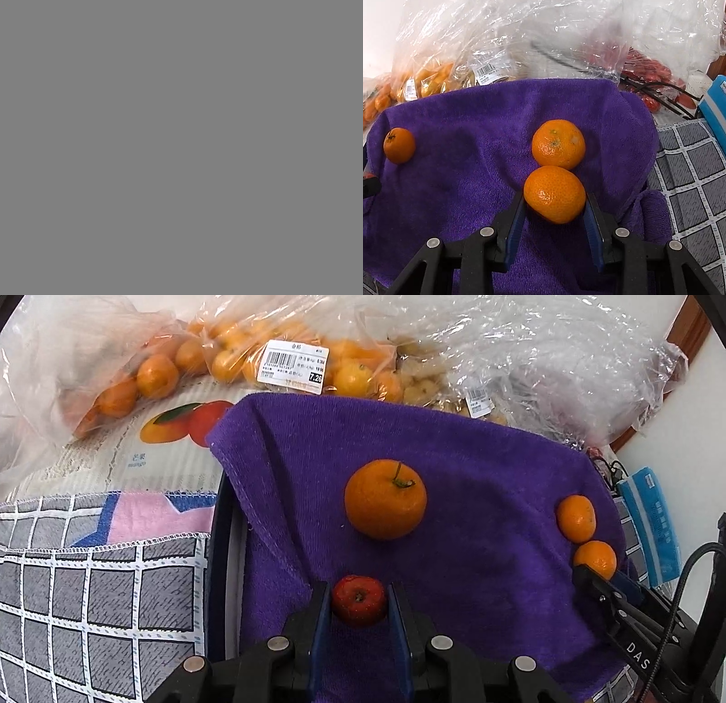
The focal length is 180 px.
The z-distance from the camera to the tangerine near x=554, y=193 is 4.0 inches.
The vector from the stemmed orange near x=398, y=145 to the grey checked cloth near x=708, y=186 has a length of 12.3 inches.
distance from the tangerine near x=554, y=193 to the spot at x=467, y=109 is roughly 5.7 inches
